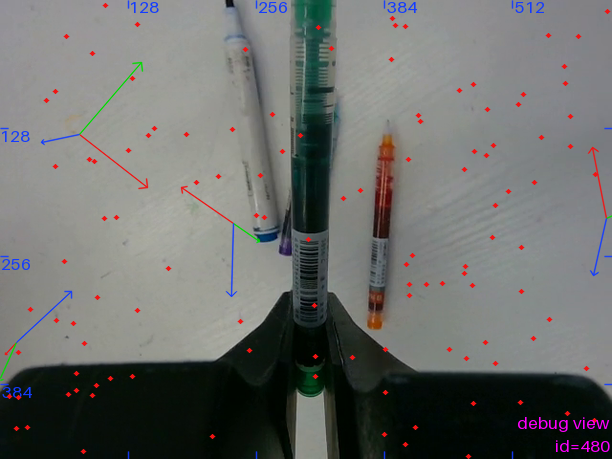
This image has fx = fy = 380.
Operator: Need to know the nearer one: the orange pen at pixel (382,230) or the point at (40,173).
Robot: Looks like the orange pen at pixel (382,230).
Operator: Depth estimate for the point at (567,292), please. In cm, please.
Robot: 20.9 centimeters from the camera.
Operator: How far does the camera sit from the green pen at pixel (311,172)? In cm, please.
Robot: About 8.5 centimeters.
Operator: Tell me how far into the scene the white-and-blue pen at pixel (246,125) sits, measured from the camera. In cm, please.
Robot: I'd say 21.2 centimeters.
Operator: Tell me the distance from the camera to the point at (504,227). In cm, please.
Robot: Around 20.8 centimeters.
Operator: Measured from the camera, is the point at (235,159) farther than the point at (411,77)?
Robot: Yes
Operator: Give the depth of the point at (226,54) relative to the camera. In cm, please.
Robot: 20.8 centimeters.
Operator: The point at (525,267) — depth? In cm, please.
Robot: Roughly 21.1 centimeters from the viewpoint.
